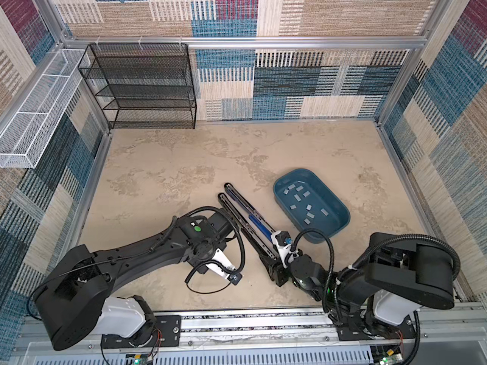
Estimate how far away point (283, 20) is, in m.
0.930
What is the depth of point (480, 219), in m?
0.777
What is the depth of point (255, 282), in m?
0.827
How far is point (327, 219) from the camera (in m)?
0.945
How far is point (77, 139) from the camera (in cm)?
105.4
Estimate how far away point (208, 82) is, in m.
1.119
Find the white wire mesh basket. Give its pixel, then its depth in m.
(18, 145), 0.712 m
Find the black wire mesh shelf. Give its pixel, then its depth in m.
(137, 86), 1.123 m
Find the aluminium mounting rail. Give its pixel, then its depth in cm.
(237, 337), 74.2 cm
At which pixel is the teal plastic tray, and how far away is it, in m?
(308, 200), 0.993 m
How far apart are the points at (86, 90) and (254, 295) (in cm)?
92.2
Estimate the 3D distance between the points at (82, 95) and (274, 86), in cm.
74.1
